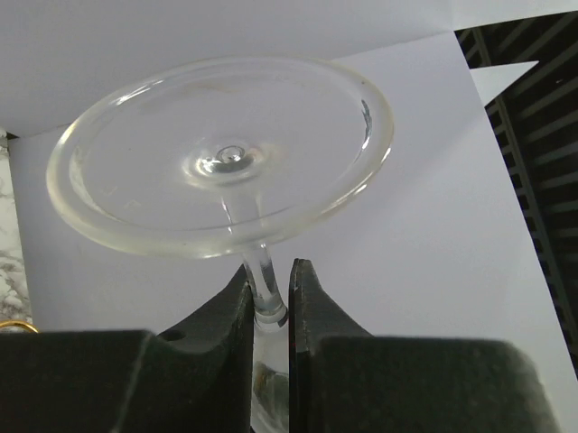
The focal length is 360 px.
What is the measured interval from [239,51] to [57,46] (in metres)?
0.287

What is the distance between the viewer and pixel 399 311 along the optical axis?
655 mm

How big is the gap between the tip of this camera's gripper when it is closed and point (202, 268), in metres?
0.573

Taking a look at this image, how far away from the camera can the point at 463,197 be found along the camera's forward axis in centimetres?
66.4

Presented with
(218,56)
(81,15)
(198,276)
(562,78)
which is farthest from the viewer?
(562,78)

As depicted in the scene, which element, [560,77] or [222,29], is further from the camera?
[560,77]

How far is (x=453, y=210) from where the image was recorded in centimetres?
66.3

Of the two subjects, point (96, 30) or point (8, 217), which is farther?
point (8, 217)

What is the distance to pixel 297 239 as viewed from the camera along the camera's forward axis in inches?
26.87

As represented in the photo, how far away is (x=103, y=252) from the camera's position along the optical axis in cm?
70.5

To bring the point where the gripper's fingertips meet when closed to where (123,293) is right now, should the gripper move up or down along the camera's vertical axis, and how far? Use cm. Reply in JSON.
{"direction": "down", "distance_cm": 12.4}

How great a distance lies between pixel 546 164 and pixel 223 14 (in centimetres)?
193.9

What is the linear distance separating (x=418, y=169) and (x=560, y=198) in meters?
1.624

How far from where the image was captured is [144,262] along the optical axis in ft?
2.296

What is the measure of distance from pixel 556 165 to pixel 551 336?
60.04 inches

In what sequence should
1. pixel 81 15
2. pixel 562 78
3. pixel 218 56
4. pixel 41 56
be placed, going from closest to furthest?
pixel 81 15 < pixel 41 56 < pixel 218 56 < pixel 562 78

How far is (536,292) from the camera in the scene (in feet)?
2.089

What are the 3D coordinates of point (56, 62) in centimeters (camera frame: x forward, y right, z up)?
(55.4, -37.3, 25.1)

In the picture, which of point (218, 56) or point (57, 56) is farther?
point (218, 56)

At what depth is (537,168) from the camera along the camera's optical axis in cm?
191.7

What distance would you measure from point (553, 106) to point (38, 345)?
2156 millimetres

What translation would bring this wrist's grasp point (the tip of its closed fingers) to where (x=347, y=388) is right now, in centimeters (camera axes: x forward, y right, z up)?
(-11.4, 1.3, 0.2)

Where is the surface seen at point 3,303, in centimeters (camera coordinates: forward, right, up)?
(58.9, -48.7, -13.9)

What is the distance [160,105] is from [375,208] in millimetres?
609

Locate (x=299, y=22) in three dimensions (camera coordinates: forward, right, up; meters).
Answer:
(0.602, 0.012, 0.341)

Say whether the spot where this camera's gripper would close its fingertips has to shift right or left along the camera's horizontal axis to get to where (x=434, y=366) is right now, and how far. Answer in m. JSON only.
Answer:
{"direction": "right", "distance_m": 0.020}

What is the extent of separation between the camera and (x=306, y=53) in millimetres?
699
